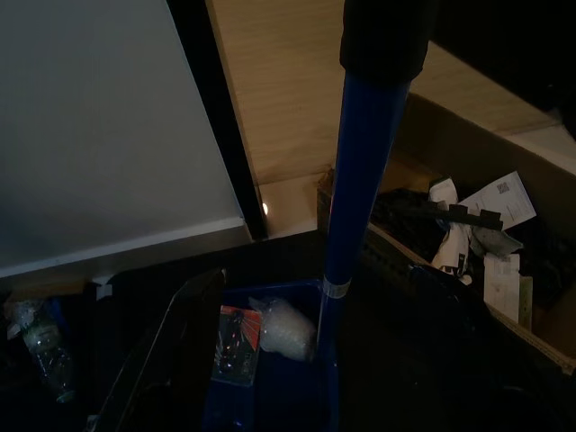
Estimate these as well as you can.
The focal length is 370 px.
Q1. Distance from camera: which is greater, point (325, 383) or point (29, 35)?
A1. Point (325, 383).

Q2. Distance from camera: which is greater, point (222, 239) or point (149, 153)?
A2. Point (222, 239).

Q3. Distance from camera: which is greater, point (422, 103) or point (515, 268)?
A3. Point (422, 103).

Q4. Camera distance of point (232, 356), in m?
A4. 0.609 meters.

